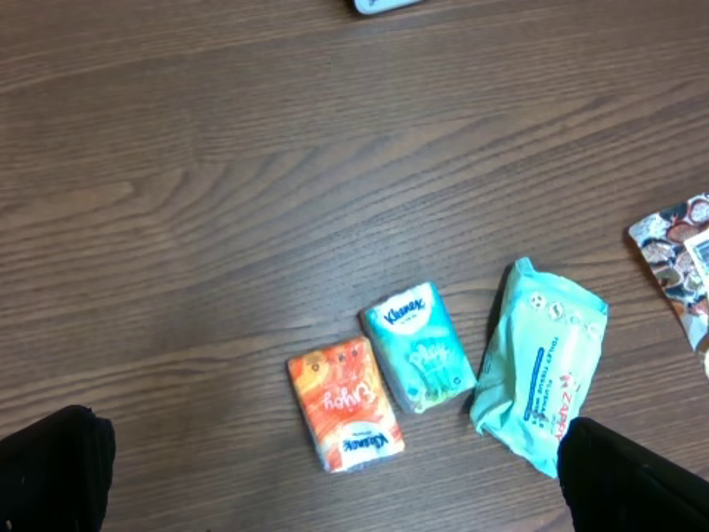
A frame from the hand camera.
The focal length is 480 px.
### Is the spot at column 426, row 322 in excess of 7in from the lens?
yes

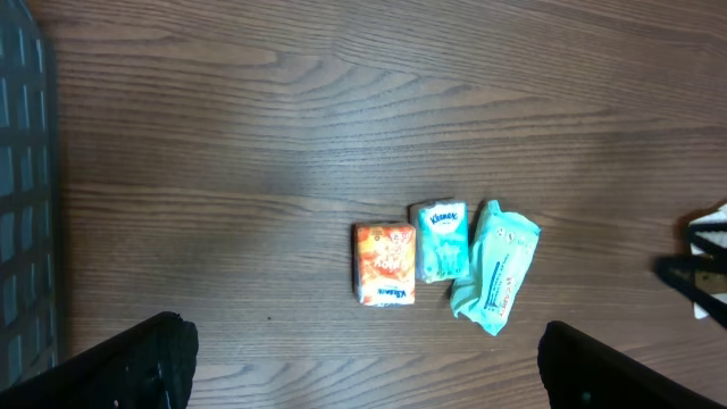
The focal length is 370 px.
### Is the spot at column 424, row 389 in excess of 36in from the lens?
no

